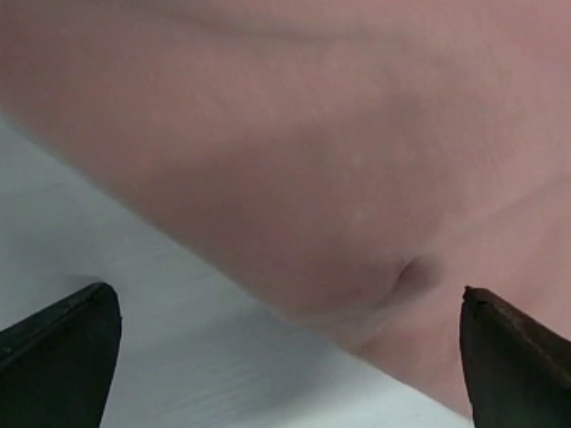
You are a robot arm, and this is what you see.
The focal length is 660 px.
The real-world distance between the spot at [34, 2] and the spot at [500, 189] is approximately 11.6 centimeters.
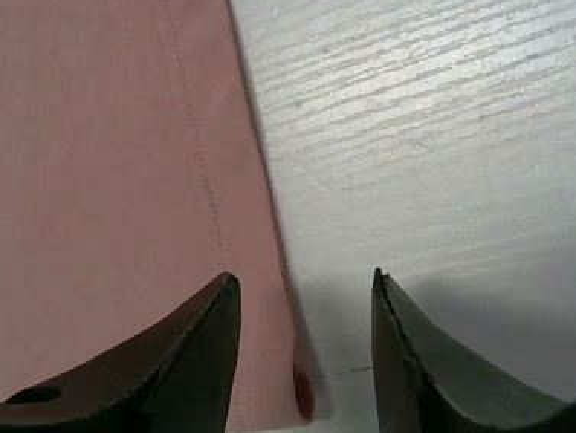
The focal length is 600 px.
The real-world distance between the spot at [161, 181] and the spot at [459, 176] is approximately 9.4 centimeters.
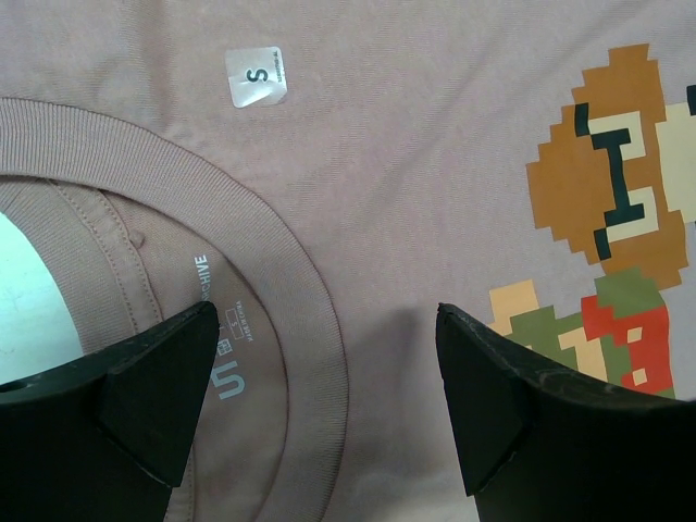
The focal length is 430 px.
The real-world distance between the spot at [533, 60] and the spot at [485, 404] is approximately 14.7 centimeters.
